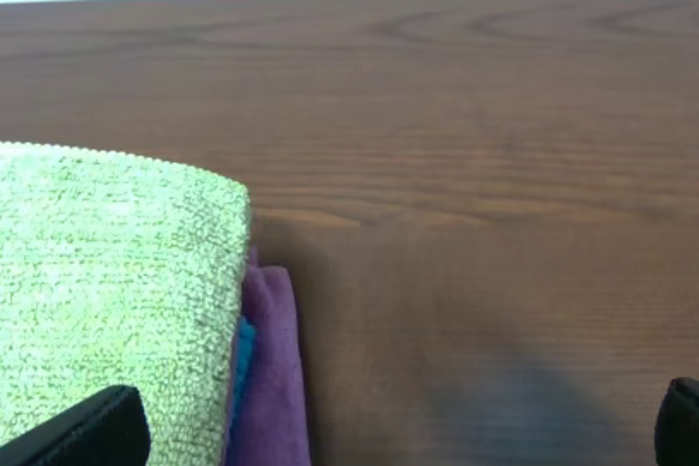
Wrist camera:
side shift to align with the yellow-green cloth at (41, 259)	left 10.2 centimetres
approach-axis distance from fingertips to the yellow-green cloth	6.9 centimetres
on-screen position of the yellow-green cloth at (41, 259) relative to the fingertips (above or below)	above
